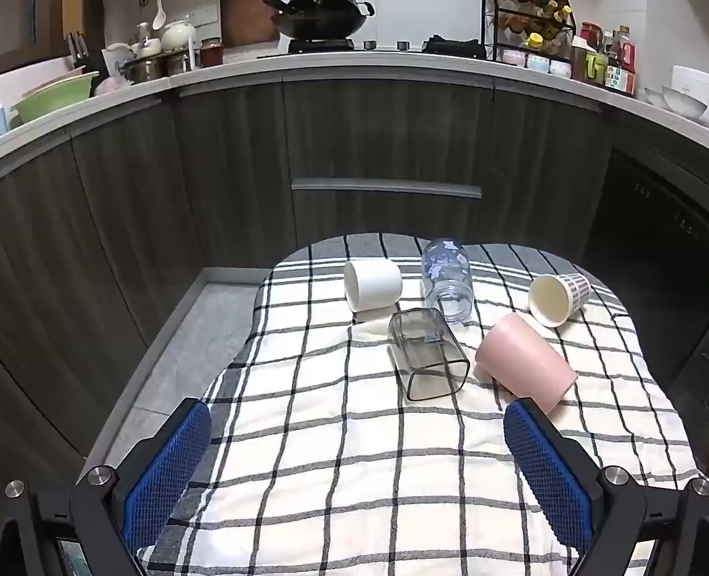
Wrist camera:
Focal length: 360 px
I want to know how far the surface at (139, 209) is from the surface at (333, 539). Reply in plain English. roughly 97.8 centimeters
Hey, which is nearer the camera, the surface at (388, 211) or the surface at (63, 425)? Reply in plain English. The surface at (63, 425), it seems.
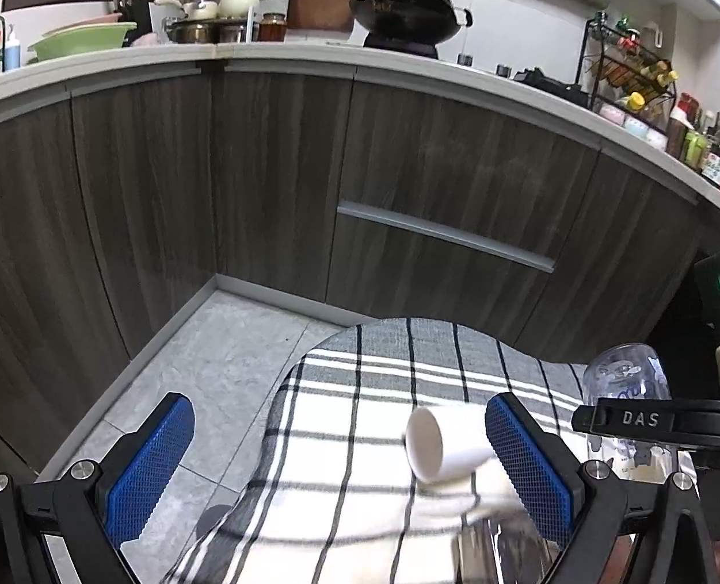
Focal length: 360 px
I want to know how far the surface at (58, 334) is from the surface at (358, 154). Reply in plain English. roughly 78.5 centimeters
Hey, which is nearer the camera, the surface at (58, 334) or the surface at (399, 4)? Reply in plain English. The surface at (58, 334), it seems.
